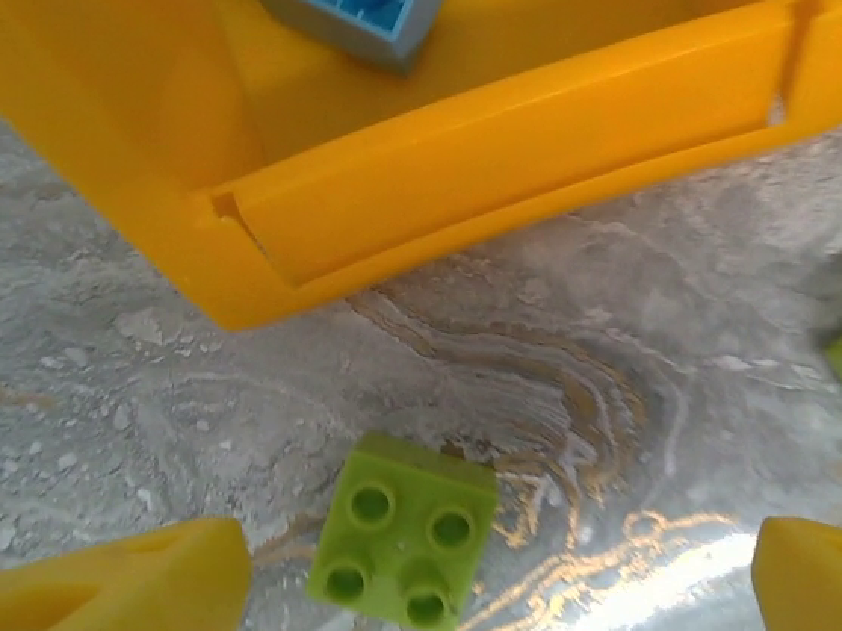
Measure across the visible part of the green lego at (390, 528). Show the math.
Physical size ≈ 3.1 cm
Opposite edges: (330, 510), (480, 557)
Size in the image = √((480 − 330)² + (557 − 510)²) = 157 px
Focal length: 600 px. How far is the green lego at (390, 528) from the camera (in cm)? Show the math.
Distance from the camera = focal length × physical size ÷ size in the image = 600 × 3.1 ÷ 157 = 11.8 cm
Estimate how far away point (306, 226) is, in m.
0.09
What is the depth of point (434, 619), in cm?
11.8
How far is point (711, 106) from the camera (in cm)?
9.7
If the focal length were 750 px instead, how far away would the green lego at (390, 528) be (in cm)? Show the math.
Distance from the camera = focal length × physical size ÷ size in the image = 750 × 3.1 ÷ 157 = 14.8 cm
